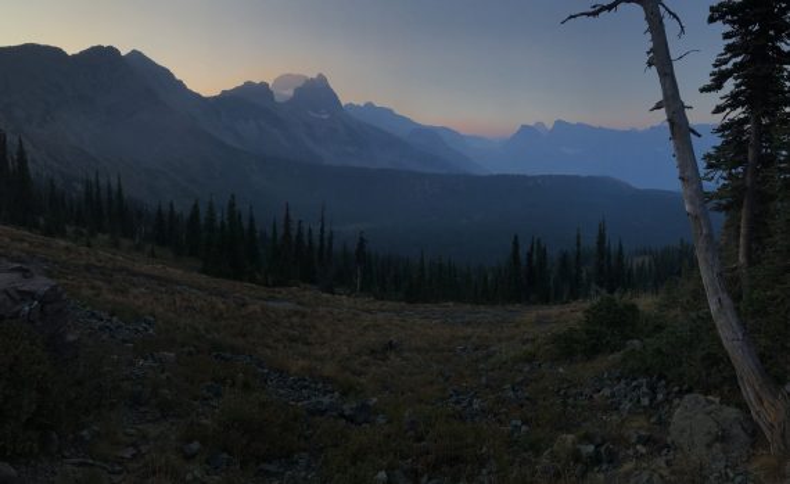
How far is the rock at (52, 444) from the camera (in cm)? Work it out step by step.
Edges: (51, 431), (51, 455)
Physical size ≈ 35.0 cm
Size in the image = 455 - 431 = 24 px
Focal length ≈ 540 px
Distance from the camera = focal length × physical size / size in the image = 540 × 35.0 / 24 = 787.5 cm
